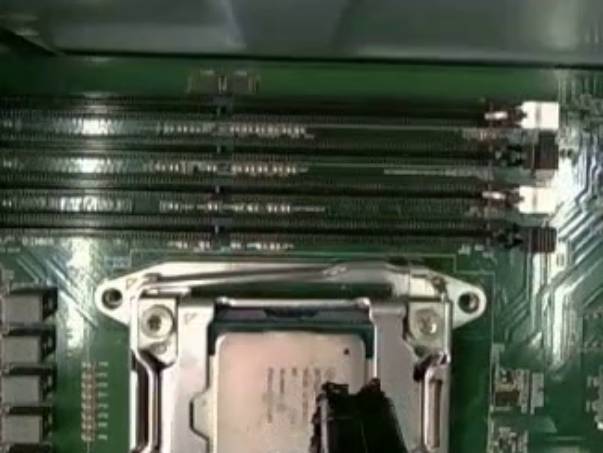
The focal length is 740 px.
In this image, the depth of the cpu at (277,392) is roughly 191 mm.
The Euclidean distance from the cpu at (277,392) to the spot at (397,366) measures 31 mm.
The spot at (32,119) has a depth from the camera of 188 mm.
